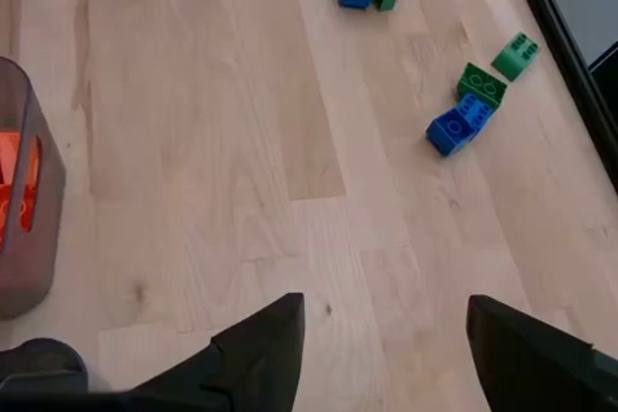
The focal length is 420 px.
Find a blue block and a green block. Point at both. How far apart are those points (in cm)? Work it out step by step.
Blue block: pixel (451, 131), depth: about 38.6 cm
Green block: pixel (477, 83), depth: about 41.7 cm
Offset in the image plane: about 6.5 cm
Depth offset = 41.7 - 38.6 = 3.1 cm
Total distance = sqrt(offset in the image plane^2 + depth offset^2) = sqrt(6.5^2 + 3.1^2) = 7.2 cm
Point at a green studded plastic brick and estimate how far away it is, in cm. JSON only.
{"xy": [518, 53], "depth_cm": 45.7}
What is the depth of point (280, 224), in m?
0.33
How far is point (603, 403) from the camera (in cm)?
6.0
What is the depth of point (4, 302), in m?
0.23
